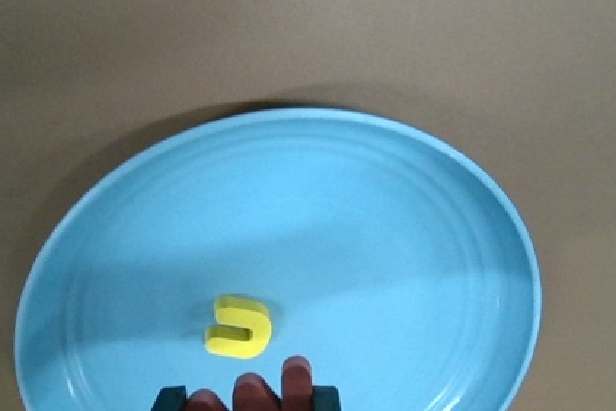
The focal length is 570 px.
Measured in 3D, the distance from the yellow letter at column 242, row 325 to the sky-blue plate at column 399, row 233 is 70 mm.
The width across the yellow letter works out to 23 mm.
